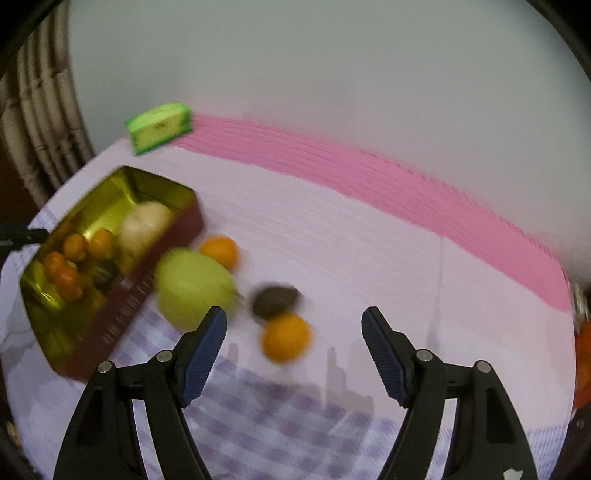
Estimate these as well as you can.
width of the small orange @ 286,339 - 3.5 cm.
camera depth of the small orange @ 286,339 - 15.5 cm.
